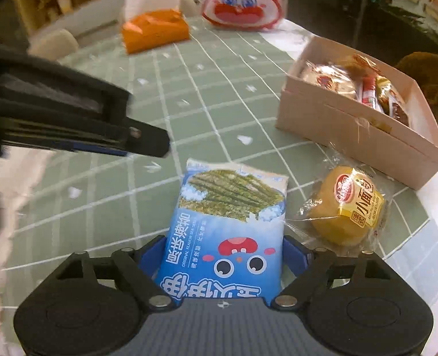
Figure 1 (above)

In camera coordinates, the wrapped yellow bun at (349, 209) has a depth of 13.4cm.
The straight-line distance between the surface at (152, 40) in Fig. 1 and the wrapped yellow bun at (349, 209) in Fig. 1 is 49.5cm.
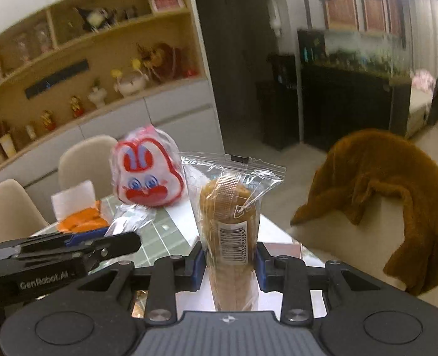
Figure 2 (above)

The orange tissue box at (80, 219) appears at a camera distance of 53.6cm.
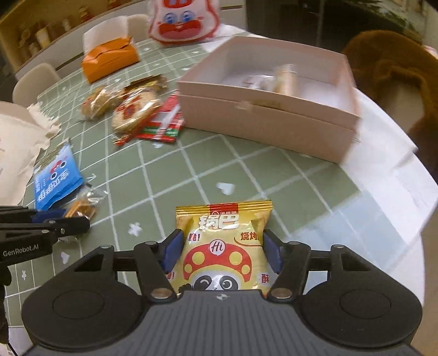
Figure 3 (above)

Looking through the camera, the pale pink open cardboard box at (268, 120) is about 19.5cm away.
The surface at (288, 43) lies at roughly 26.7cm from the camera.
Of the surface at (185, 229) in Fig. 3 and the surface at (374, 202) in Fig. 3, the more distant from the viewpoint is the surface at (374, 202) in Fig. 3.
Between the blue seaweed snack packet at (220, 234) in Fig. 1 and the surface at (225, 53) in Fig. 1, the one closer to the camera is the blue seaweed snack packet at (220, 234) in Fig. 1.
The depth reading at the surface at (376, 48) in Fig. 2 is 135.3cm.
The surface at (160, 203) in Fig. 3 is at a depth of 19.6cm.
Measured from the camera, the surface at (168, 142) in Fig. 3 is 24.3cm away.
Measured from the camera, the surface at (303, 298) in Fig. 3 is 5.3cm away.
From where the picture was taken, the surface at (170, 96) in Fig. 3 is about 28.5cm away.
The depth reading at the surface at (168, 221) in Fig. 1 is 17.7cm.
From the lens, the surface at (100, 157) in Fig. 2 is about 102.5cm away.
